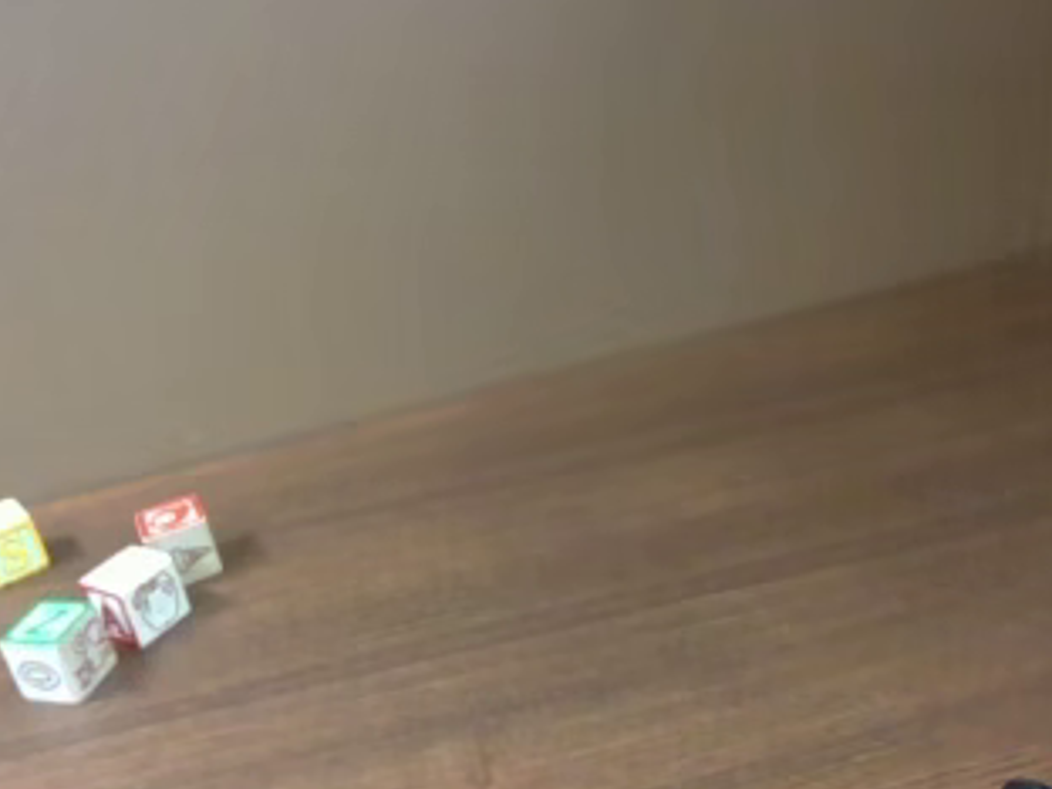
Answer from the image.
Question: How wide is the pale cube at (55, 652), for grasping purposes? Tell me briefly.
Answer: Somewhere near 3.9 centimeters.

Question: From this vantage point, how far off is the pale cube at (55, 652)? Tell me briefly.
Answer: 43.0 centimeters or so.

